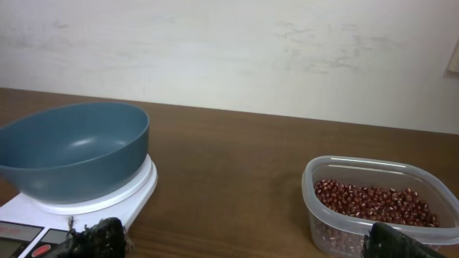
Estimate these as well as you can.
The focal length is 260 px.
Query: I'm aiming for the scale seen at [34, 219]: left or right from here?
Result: Left
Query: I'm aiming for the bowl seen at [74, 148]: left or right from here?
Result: Left
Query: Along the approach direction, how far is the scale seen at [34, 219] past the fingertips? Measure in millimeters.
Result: 145mm
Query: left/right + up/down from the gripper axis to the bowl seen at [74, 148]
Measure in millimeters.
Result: 253mm to the left, 91mm down
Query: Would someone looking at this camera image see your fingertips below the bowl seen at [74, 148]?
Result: Yes
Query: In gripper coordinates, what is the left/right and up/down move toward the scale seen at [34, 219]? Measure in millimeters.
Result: 240mm to the left, 127mm down
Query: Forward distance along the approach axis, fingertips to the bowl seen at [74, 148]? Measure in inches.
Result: 9.9in
